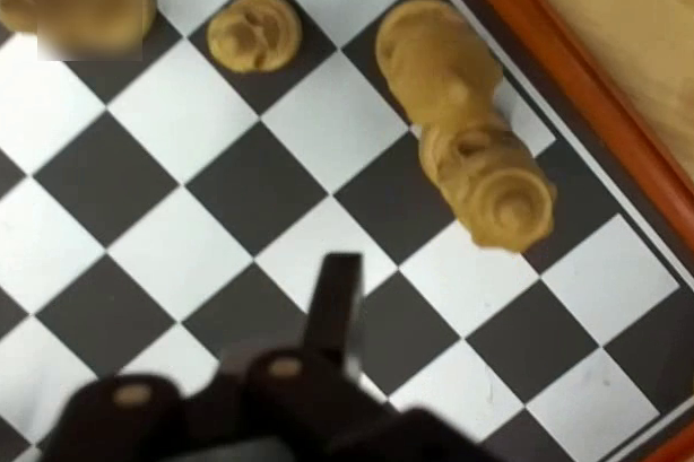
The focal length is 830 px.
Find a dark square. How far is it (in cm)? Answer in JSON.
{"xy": [105, 179], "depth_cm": 31.0}
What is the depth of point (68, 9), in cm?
23.7
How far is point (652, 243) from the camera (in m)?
0.325
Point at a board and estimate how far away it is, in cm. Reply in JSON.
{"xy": [75, 218], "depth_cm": 31.3}
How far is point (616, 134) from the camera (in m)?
0.318
